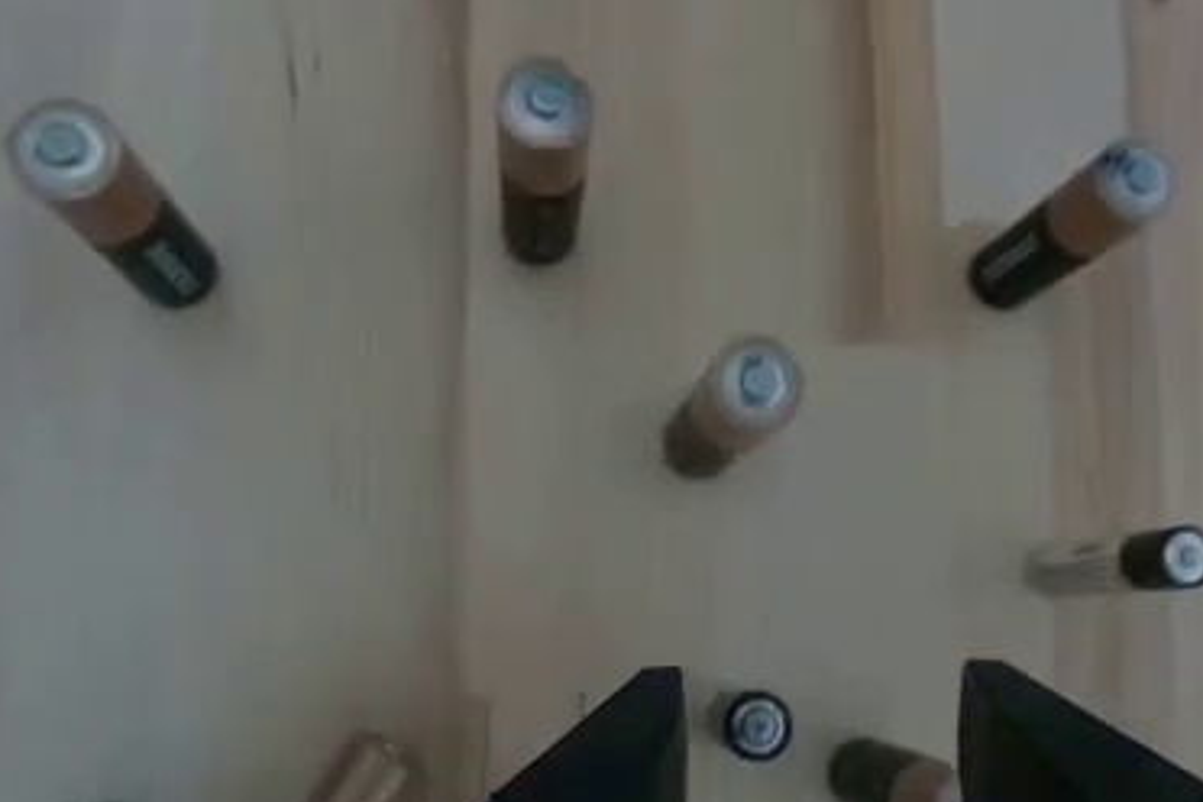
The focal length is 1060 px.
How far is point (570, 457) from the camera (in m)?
0.192
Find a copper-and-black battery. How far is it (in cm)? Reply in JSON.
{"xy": [85, 173], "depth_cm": 13.5}
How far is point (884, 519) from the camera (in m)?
0.202
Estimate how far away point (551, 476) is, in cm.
19.1
